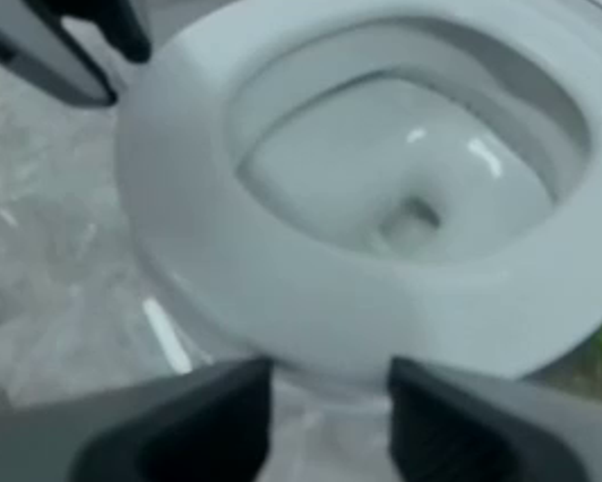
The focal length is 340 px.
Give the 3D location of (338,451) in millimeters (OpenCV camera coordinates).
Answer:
(50, 308, 461)

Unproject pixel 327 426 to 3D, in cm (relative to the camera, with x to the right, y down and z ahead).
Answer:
(3.5, 27.4, 47.6)

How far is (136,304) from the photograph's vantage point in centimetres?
59.7

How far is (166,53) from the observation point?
195 mm

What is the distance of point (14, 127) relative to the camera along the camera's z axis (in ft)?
2.534

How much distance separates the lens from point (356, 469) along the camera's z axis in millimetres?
452

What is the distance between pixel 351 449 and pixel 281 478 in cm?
10.9

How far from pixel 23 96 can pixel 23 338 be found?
0.745 m

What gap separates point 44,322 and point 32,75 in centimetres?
61.9

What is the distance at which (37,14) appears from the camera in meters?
0.114

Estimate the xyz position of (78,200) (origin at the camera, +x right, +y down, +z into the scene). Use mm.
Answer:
(-495, -79, 685)

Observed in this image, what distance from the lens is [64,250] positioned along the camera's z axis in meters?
0.636

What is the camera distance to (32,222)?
2.155 feet

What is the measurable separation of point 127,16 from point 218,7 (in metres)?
0.717

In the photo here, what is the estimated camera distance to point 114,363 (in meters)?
0.552

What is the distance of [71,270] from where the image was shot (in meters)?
0.618
